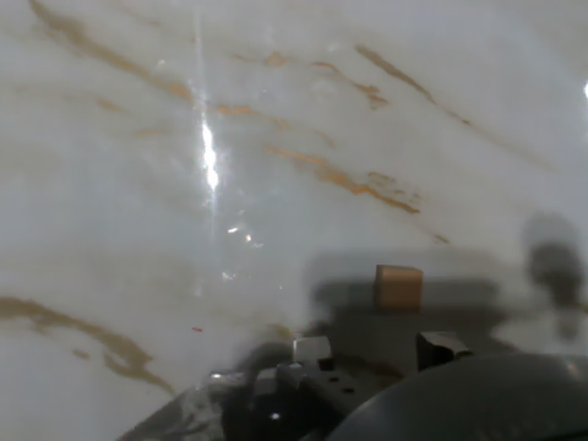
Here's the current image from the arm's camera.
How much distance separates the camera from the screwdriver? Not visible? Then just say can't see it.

can't see it

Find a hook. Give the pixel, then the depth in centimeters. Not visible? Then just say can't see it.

can't see it

What distance separates the surface at (483, 278) from the camera?

It's roughly 29.6 centimeters from the lens.

Point to the block, then give the depth in centimeters. Not visible? Then just say can't see it.

(398, 286), 27.4 centimeters

